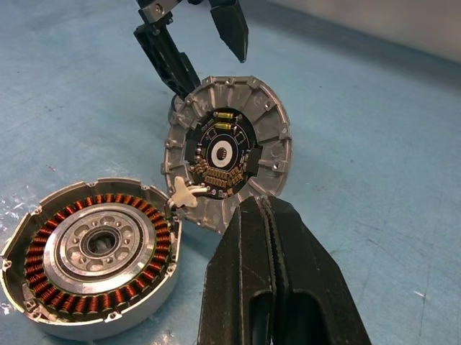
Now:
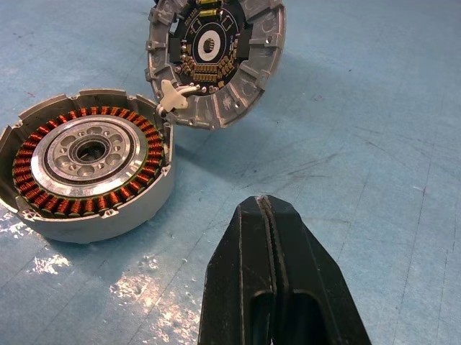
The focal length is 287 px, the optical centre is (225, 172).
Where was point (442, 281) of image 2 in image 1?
out of view
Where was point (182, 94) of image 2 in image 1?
[193, 194]
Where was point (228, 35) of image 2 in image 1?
[240, 149]
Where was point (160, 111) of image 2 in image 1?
[170, 205]
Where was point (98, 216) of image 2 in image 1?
[101, 321]
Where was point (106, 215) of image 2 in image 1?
[109, 318]
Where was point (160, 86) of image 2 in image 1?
[174, 182]
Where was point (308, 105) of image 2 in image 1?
[311, 196]
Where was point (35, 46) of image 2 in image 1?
[62, 119]
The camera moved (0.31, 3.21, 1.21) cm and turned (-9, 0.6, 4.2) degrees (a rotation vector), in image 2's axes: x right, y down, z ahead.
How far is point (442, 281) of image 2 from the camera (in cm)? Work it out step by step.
Same point in image 1: out of view, so can't triangulate
Estimated depth ≈ 16.0 cm
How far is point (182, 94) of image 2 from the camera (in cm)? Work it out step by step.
Same point in image 1: (193, 194)
Lens distortion: small
With the camera's turn undone = (193, 194) rotated by (9, -0.6, -4.2) degrees = (190, 151)
Shift in y = 151 - 94 = 57 px
Pixels from centre = 151 - 172 = -21 px
Depth = (focal length × move down - pixels from centre × move ahead) / shift = (287 × 3.21 - (-21) × 1.21) / 57 = (921.27 - (-25.41)) / 57 = 946.68 / 57 = 16.6 cm
